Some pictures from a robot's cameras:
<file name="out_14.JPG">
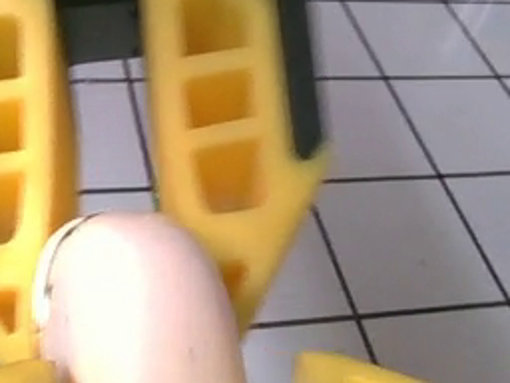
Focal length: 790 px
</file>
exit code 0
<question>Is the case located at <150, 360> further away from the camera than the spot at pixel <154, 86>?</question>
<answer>No.</answer>
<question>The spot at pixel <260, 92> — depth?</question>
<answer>120 millimeters.</answer>
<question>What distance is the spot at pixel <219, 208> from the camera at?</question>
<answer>127 millimeters.</answer>
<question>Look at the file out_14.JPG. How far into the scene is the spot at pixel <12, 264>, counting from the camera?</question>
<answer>112 millimeters.</answer>
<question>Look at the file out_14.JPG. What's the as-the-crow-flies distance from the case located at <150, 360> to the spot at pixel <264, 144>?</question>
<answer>43 millimeters.</answer>
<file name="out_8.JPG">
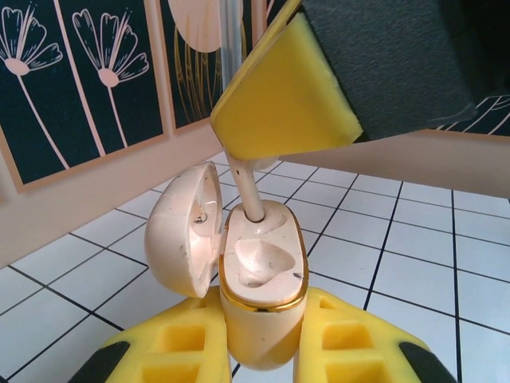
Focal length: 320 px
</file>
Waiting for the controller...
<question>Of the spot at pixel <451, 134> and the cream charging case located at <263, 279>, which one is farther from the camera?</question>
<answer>The spot at pixel <451, 134>.</answer>
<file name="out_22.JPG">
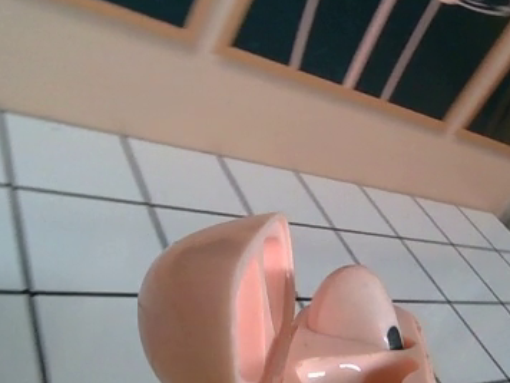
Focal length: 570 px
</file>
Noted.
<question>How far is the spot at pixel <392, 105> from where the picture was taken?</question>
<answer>640 millimeters.</answer>
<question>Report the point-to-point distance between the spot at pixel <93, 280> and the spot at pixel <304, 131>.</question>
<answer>312 millimeters.</answer>
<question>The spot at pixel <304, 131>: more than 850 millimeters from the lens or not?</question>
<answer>No.</answer>
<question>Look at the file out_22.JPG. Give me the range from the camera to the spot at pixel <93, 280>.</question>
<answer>375 millimeters.</answer>
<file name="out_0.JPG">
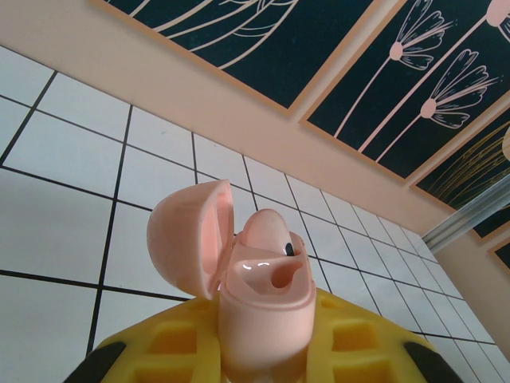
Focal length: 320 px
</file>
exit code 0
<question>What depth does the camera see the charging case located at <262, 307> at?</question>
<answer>58 millimeters.</answer>
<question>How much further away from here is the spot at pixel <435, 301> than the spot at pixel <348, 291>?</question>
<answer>159 millimeters.</answer>
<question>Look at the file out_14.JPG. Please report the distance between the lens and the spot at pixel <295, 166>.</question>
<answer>121 millimeters.</answer>
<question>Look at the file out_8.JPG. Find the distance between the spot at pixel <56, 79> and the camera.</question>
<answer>493 millimeters.</answer>
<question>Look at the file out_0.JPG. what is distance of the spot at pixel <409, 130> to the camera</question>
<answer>604 millimeters.</answer>
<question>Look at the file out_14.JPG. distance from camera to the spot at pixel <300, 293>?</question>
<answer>465 millimeters.</answer>
